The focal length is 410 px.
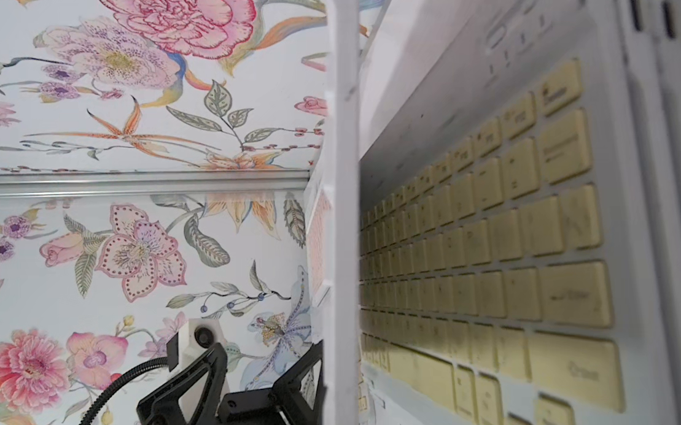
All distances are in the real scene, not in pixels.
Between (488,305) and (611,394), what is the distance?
4.9cm

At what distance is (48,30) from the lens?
381 millimetres

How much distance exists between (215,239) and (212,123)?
26.2 cm

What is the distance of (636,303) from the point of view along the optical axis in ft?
0.271

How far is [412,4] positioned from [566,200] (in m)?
0.184

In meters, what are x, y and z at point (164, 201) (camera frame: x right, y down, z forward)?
(-0.328, -0.018, 0.767)

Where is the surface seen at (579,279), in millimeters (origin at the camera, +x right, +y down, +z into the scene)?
(56, 15, 96)

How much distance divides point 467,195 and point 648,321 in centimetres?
7.2

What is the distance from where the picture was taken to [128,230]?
0.746 m

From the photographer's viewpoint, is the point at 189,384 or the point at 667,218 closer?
the point at 667,218

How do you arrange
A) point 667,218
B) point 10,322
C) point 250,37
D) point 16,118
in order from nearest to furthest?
point 667,218 → point 250,37 → point 16,118 → point 10,322

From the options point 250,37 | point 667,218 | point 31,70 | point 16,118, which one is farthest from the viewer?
point 16,118

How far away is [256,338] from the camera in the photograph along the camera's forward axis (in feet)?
2.502

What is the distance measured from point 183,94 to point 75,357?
0.492m

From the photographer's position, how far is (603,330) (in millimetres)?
90

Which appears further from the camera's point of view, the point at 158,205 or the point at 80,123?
the point at 158,205

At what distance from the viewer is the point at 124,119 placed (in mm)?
550

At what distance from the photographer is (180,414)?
258mm

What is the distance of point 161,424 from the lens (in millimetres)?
253

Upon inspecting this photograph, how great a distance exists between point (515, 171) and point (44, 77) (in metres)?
0.504

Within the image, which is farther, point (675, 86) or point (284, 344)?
point (284, 344)

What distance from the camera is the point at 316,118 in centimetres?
57.3

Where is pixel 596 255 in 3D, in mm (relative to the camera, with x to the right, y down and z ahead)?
(57, 9, 92)
